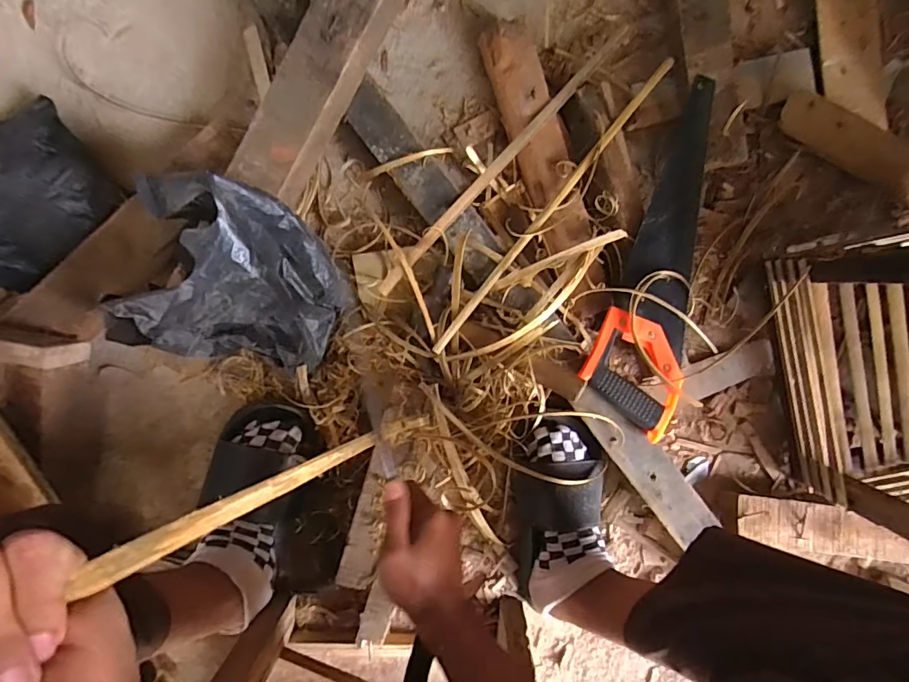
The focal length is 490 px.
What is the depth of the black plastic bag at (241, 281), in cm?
50.6
